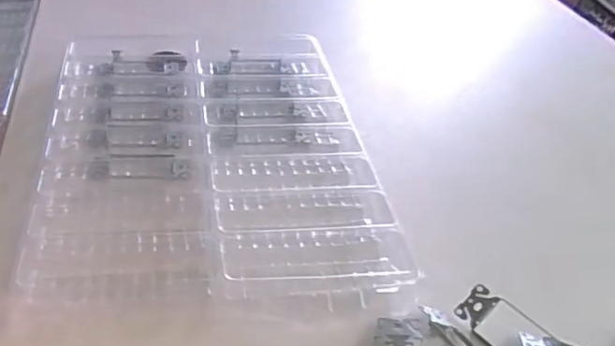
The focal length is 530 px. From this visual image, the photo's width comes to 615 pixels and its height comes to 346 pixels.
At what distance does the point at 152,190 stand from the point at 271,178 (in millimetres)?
129

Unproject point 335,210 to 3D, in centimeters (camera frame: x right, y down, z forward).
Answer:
(2.5, 3.8, 54.3)

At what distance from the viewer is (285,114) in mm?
648

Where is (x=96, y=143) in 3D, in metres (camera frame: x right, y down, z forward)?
(-0.236, -0.033, 0.563)

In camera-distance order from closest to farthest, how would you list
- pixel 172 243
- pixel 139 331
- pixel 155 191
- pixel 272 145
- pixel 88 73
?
pixel 139 331, pixel 172 243, pixel 155 191, pixel 272 145, pixel 88 73

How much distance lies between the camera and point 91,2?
2.942ft

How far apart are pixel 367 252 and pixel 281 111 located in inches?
8.88

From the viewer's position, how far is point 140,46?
2.268 ft

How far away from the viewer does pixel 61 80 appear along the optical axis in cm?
59.9

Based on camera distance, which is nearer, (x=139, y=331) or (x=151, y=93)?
(x=139, y=331)

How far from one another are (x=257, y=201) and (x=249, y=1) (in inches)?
18.33

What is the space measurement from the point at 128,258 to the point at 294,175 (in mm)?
203

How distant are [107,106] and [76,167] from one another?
0.360 ft

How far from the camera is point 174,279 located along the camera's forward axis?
0.444 m

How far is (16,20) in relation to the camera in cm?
80.5

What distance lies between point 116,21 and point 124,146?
430 mm

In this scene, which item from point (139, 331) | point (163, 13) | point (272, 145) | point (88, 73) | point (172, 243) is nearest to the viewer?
point (139, 331)

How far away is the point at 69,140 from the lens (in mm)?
561

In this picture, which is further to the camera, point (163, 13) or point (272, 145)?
point (163, 13)

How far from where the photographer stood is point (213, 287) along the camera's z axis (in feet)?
1.444

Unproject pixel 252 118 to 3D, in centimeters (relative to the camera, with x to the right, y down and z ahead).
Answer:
(-6.9, -6.5, 63.3)

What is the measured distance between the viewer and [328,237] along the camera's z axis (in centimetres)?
50.2

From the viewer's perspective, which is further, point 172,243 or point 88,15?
point 88,15
